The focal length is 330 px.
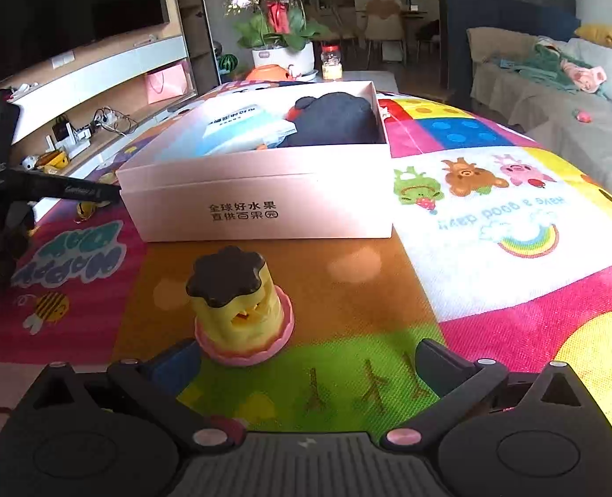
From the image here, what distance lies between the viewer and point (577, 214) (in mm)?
201

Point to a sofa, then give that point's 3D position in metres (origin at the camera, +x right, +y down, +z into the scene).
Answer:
(567, 111), at (0.830, -0.450, 0.731)

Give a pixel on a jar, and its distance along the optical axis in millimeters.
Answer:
(331, 69), 1181 millimeters

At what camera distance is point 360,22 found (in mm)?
3333

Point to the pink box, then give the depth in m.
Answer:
(259, 203), 0.214 m

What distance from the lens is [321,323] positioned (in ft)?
0.57

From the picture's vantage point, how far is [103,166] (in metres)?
0.42

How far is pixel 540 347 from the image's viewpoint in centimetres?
13.7

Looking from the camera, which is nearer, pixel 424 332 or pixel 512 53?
pixel 424 332

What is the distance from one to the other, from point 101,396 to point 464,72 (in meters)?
2.28

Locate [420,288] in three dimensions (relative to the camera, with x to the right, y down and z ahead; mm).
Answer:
(67, 23, 183)

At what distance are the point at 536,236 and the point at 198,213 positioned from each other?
0.24 m

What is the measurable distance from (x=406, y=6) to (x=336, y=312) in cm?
429.3

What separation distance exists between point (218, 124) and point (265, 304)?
18.8cm

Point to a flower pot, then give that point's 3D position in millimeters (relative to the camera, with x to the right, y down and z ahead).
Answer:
[279, 57], at (-101, -742, 1125)

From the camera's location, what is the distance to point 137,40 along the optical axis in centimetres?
177.9

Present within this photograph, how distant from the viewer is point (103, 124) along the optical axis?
1820 mm

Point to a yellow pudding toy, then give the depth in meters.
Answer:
(239, 311), 0.145 meters

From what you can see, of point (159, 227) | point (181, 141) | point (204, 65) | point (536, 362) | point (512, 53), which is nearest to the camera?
point (536, 362)

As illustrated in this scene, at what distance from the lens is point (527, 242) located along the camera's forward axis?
0.632 ft

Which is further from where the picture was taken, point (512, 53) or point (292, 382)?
point (512, 53)

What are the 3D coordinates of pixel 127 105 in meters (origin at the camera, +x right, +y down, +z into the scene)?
(-1.321, -1.077, 2.017)
